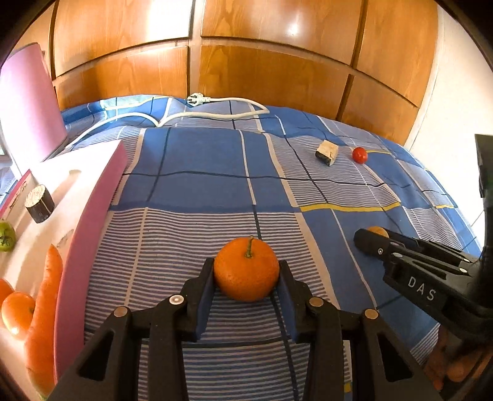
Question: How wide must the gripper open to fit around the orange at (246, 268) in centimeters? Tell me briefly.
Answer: Roughly 3.7 cm.

